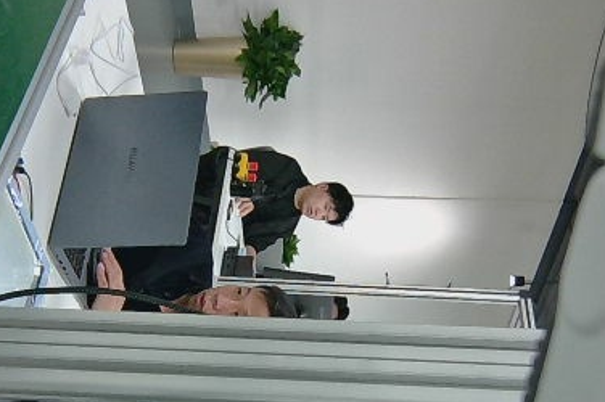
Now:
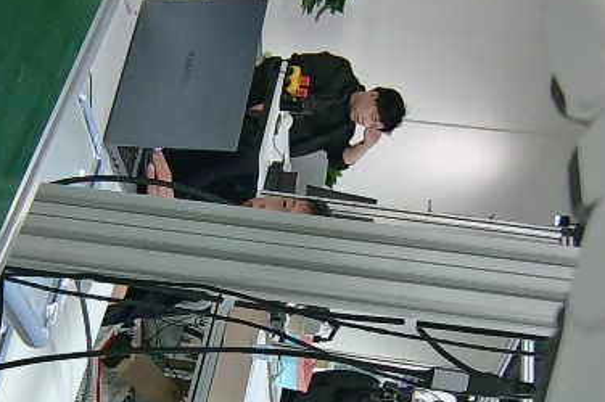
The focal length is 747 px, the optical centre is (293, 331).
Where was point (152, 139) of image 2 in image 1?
[99, 238]
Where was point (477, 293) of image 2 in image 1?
[449, 389]
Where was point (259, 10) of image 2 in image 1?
[200, 103]
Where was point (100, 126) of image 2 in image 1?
[42, 230]
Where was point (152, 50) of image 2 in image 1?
[93, 150]
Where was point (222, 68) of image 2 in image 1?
[166, 162]
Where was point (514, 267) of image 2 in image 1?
[486, 357]
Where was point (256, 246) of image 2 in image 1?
[206, 356]
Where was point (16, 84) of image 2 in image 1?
out of view
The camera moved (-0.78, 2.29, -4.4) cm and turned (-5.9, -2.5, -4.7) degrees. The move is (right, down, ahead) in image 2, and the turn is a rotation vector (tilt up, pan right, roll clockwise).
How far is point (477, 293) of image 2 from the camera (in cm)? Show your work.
Same point in image 1: (449, 389)
Lens distortion: small
With the camera's turn undone = (449, 389) rotated by (5.9, 2.5, 4.7) degrees = (481, 326)
Disparity in y = 326 - 293 = 33 px
Pixels from centre = 326 - 331 = -5 px
Depth = (focal length * move down - pixels from centre * move ahead) / disparity = (747 * 2.29 - (-5) * (-4.4)) / 33 = (1710.63 - 22) / 33 = 1688.63 / 33 = 51.2 cm
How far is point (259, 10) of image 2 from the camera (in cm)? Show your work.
Same point in image 1: (200, 103)
Lens distortion: small
With the camera's turn undone = (200, 103) rotated by (5.9, 2.5, 4.7) degrees = (253, 11)
Disparity in x = 253 - 259 = -6 px, too small to triangulate
Depth by eye: about 123.6 cm
